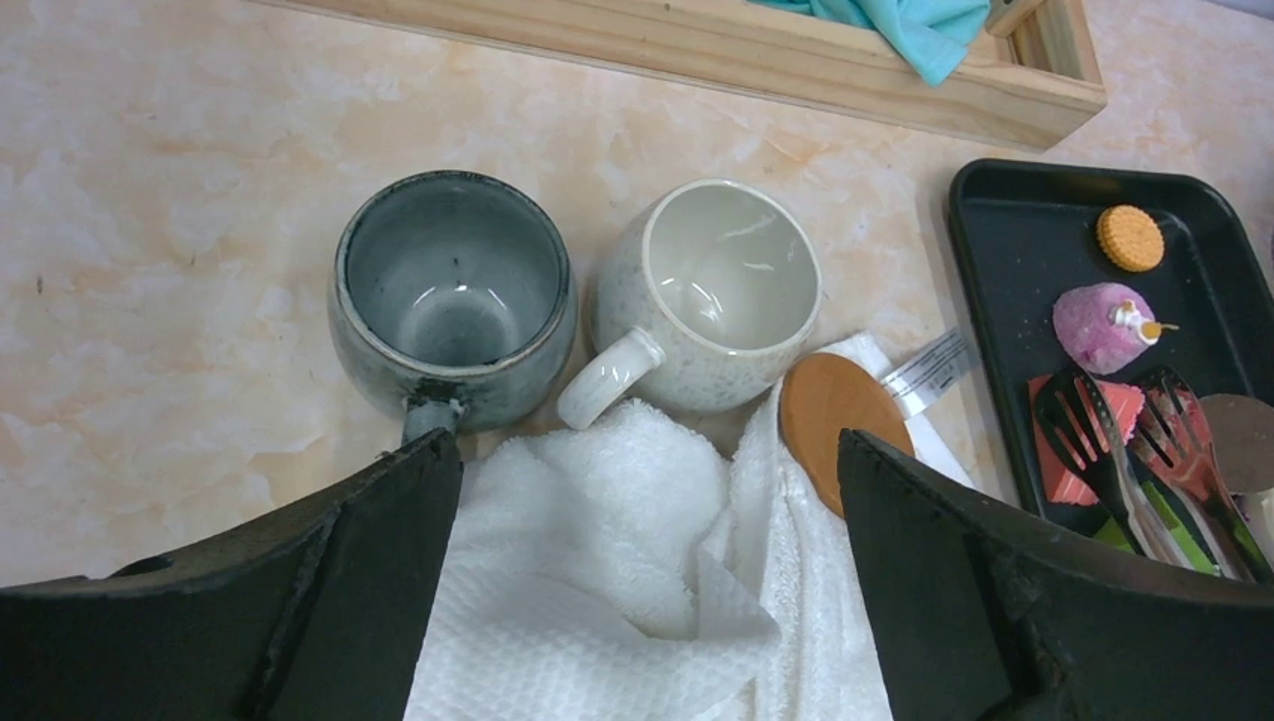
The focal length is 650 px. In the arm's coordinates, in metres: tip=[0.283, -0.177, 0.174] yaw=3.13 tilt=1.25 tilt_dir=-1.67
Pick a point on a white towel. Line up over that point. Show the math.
White towel: pixel (601, 616)
Spot straight below the gripper: (582, 503)
Offset right in the picture ≈ 0.004 m
Offset up in the picture ≈ -0.038 m
Picture right, in the arm's axes = (cos(yaw), sin(yaw)) = (cos(3.13), sin(3.13)) = (-1.000, 0.012)
Picture up, in the arm's axes = (-sin(yaw), cos(yaw)) = (-0.012, -1.000)
Move = offset right · picture right + offset up · picture up = 0.004 · (-1.000, 0.012) + (-0.038) · (-0.012, -1.000) = (-0.004, 0.038) m
Goal = tip + move = (0.283, -0.177) + (-0.004, 0.038) = (0.279, -0.139) m
Distance to move = √((-0.004)² + 0.038²) = 0.038 m
Lined up before the move (within 0.02 m)? 0.038 ≥ 0.02, so no
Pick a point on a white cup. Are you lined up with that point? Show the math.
White cup: pixel (706, 293)
Spot straight below the gripper: (582, 503)
Offset right in the picture ≈ 0.068 m
Offset up in the picture ≈ 0.117 m
Picture right, in the arm's axes = (cos(yaw), sin(yaw)) = (cos(3.13), sin(3.13)) = (-1.000, 0.012)
Picture up, in the arm's axes = (-sin(yaw), cos(yaw)) = (-0.012, -1.000)
Move = offset right · picture right + offset up · picture up = 0.068 · (-1.000, 0.012) + 0.117 · (-0.012, -1.000) = (-0.069, -0.116) m
Goal = tip + move = (0.283, -0.177) + (-0.069, -0.116) = (0.214, -0.293) m
Distance to move = √((-0.069)² + (-0.116)²) = 0.135 m
Lined up (within 0.02 m)? 0.135 ≥ 0.02, so no
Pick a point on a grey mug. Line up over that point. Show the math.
Grey mug: pixel (452, 293)
Spot straight below the gripper: (582, 503)
Offset right in the picture ≈ -0.056 m
Offset up in the picture ≈ 0.103 m
Picture right, in the arm's axes = (cos(yaw), sin(yaw)) = (cos(3.13), sin(3.13)) = (-1.000, 0.012)
Picture up, in the arm's axes = (-sin(yaw), cos(yaw)) = (-0.012, -1.000)
Move = offset right · picture right + offset up · picture up = -0.056 · (-1.000, 0.012) + 0.103 · (-0.012, -1.000) = (0.055, -0.104) m
Goal = tip + move = (0.283, -0.177) + (0.055, -0.104) = (0.338, -0.281) m
Distance to move = √(0.055² + (-0.104)²) = 0.118 m
Lined up before the move (within 0.02 m)? 0.118 ≥ 0.02, so no
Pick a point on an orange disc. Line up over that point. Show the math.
Orange disc: pixel (1127, 235)
Spot straight below the gripper: (582, 503)
Offset right in the picture ≈ 0.371 m
Offset up in the picture ≈ 0.201 m
Picture right, in the arm's axes = (cos(yaw), sin(yaw)) = (cos(3.13), sin(3.13)) = (-1.000, 0.012)
Picture up, in the arm's axes = (-sin(yaw), cos(yaw)) = (-0.012, -1.000)
Move = offset right · picture right + offset up · picture up = 0.371 · (-1.000, 0.012) + 0.201 · (-0.012, -1.000) = (-0.373, -0.197) m
Goal = tip + move = (0.283, -0.177) + (-0.373, -0.197) = (-0.090, -0.374) m
Distance to move = √((-0.373)² + (-0.197)²) = 0.422 m
Lined up before the move (within 0.02 m)? 0.422 ≥ 0.02, so no
